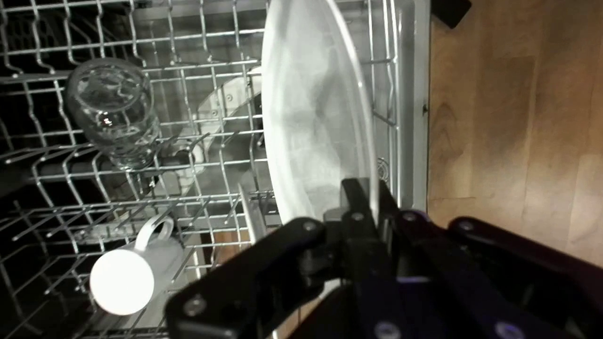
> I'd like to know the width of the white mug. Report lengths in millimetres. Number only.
76
